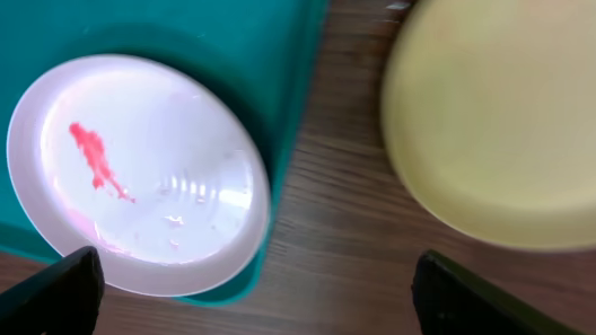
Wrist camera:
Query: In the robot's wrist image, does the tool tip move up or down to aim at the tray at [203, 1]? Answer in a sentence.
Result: Shift up, then it points at the tray at [203, 1].
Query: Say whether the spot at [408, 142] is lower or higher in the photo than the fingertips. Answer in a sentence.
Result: In the photo, the spot at [408, 142] appears higher than the fingertips.
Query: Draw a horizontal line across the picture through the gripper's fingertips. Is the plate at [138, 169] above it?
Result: Yes.
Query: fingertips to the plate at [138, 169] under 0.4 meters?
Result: Yes
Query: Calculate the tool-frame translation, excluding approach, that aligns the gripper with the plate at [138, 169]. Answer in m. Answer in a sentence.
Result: The in-plane displacement from the gripper axis to the plate at [138, 169] amounts to 0.09 meters left and 0.06 meters down.
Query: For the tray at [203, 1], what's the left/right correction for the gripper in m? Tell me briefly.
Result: 0.03 meters left, roughly.
